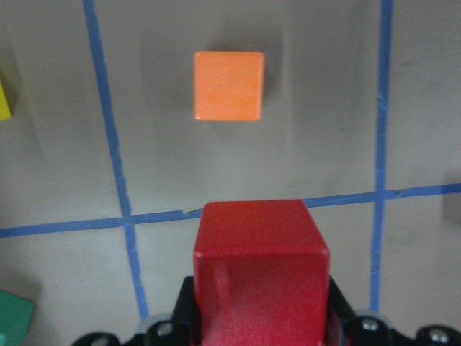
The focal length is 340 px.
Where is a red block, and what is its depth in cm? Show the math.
Pixel: (261, 255)
Opposite edges: (194, 272), (328, 272)
Size in pixels = 328 - 194 = 134 px
Actual size ≈ 5.0 cm
Distance from the camera = focal length · actual size / size in pixels = 340 · 5.0 / 134 = 12.7 cm
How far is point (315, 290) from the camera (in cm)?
12.6
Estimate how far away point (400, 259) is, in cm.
34.1
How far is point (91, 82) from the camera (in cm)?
28.9
